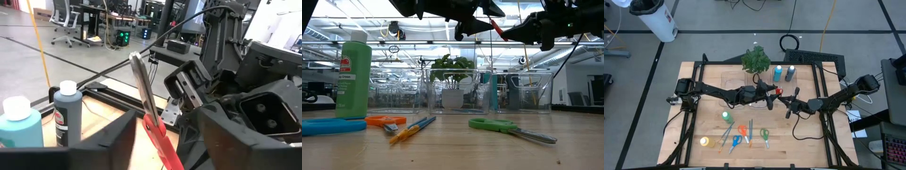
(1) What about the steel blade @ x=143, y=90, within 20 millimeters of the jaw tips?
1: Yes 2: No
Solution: 2: No
